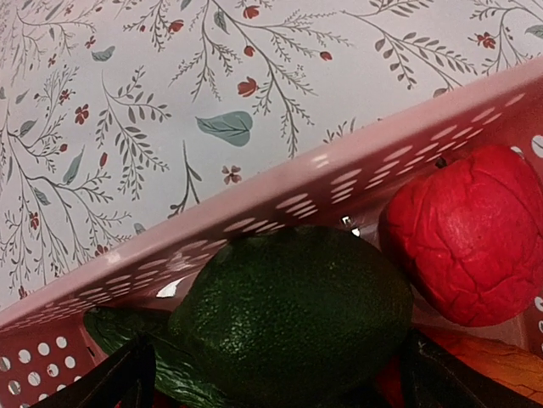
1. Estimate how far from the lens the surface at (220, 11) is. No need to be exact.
16 cm
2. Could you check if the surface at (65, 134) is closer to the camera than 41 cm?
yes
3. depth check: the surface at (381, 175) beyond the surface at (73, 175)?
no
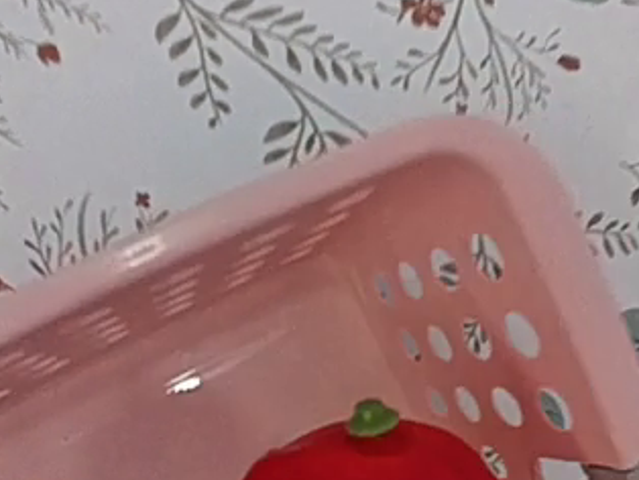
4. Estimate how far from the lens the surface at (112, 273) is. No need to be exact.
9 cm
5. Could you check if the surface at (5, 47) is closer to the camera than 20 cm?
yes
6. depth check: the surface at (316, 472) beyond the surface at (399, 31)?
no
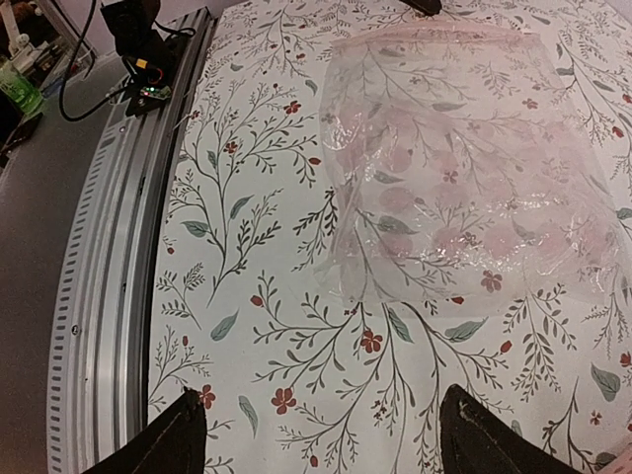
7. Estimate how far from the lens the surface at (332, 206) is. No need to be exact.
27 cm
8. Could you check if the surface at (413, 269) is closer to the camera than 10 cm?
no
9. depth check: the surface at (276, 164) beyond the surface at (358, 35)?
no
